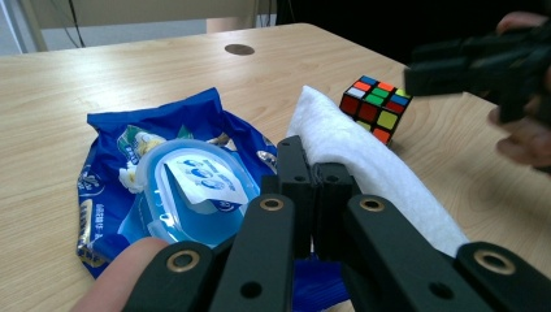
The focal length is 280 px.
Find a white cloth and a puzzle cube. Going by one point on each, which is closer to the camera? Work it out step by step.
White cloth: at (337, 141), depth ≈ 9.9 cm
Puzzle cube: at (373, 102), depth ≈ 25.6 cm
Compare the depths: 9.9 < 25.6
Closer to the camera: white cloth
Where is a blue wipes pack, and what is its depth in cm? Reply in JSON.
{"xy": [181, 159], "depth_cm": 19.8}
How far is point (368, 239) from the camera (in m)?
0.061
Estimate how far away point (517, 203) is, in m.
0.262
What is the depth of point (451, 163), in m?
0.298
